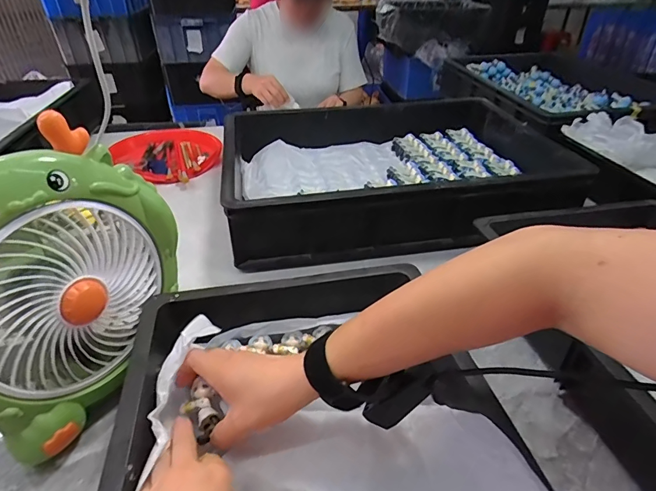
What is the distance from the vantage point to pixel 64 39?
1.92 m

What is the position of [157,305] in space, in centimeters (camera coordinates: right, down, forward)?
(-18.3, 6.5, 44.5)

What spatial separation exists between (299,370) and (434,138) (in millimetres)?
668

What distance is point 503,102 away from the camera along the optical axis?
2.752 ft

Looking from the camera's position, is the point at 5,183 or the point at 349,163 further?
the point at 349,163

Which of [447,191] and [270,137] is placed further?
[270,137]

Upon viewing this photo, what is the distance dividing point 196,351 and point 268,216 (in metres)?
0.26

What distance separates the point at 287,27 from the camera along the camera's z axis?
1151 mm

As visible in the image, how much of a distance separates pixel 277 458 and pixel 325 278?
20.6 cm

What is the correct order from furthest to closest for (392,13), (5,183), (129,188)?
(392,13) > (129,188) > (5,183)

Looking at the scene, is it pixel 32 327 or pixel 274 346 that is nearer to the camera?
pixel 32 327

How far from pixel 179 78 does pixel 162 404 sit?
2008 mm

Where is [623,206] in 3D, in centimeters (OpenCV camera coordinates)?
(39.4, -5.3, 55.3)

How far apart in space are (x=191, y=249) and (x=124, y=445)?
418 millimetres

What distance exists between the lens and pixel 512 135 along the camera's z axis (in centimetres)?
74.3

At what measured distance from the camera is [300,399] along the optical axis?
13.11 inches

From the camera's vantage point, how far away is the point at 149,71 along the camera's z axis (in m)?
2.07

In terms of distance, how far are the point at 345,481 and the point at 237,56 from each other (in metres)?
1.18

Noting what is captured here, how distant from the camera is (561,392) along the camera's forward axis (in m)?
0.45

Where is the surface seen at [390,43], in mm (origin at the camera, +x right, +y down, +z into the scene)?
(254, -830, 1698)

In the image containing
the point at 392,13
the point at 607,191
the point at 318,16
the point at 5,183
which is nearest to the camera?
the point at 5,183

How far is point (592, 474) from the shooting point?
1.254ft

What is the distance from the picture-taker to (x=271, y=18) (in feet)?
3.79
